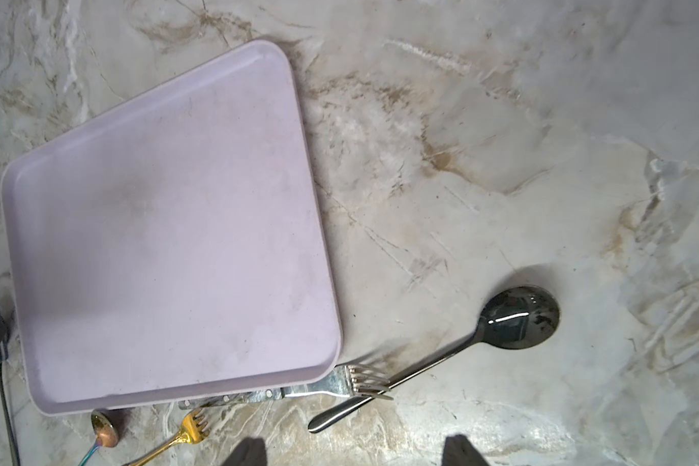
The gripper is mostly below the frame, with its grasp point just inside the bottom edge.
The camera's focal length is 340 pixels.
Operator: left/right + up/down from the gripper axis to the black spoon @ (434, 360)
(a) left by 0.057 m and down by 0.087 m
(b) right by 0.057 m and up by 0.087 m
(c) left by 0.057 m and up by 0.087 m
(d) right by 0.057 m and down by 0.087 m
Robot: (d)
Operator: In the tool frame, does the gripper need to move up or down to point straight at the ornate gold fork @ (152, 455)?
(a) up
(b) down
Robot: (b)
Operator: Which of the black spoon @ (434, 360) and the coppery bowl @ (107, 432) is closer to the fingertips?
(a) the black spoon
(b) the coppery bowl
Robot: (a)
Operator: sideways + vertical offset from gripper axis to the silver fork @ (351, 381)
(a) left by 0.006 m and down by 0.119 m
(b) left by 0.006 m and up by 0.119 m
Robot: (a)
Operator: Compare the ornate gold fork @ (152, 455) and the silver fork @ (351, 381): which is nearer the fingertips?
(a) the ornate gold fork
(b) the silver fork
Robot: (b)
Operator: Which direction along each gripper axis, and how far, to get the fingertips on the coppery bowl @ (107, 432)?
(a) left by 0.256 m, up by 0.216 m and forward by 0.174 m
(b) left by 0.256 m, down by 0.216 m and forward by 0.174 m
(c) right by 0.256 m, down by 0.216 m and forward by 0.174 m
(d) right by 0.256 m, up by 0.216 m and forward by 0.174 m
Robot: (b)
